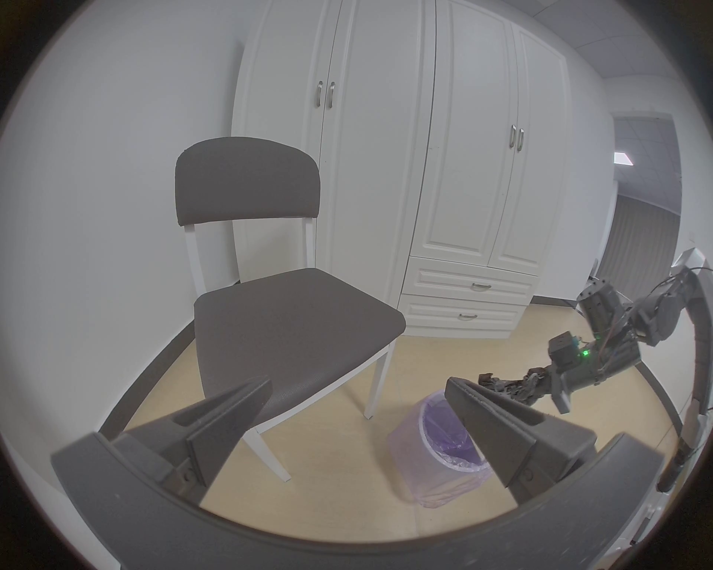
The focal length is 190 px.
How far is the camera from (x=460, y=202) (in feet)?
2.27

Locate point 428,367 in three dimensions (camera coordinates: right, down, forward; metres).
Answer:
(0.338, 0.379, 0.818)

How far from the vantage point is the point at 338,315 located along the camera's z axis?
1.267 feet

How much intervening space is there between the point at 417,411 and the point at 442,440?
0.14 meters

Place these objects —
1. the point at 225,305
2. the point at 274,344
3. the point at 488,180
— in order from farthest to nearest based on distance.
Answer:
the point at 488,180
the point at 225,305
the point at 274,344

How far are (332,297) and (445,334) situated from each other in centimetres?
82.6

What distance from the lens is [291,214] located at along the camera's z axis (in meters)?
0.52

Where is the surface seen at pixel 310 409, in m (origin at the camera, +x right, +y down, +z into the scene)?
(-0.160, 0.435, 0.602)

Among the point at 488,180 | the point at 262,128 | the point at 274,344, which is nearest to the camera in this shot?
the point at 274,344

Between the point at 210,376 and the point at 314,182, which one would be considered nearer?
the point at 210,376

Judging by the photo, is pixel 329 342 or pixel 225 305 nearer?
pixel 329 342

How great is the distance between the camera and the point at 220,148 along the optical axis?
0.32 metres

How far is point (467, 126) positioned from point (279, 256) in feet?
3.14

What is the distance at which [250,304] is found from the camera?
38.8cm

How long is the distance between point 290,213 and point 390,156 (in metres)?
0.43

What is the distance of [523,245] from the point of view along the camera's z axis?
74.7 cm

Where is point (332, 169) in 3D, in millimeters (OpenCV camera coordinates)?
(-85, -441, 658)

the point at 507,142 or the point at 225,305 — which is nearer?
the point at 225,305

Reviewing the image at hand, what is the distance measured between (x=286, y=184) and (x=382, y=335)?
447 millimetres

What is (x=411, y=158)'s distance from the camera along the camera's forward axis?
0.63m

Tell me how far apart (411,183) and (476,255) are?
0.44m

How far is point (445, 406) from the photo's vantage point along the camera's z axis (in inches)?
17.36

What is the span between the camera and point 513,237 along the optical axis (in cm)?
73.7
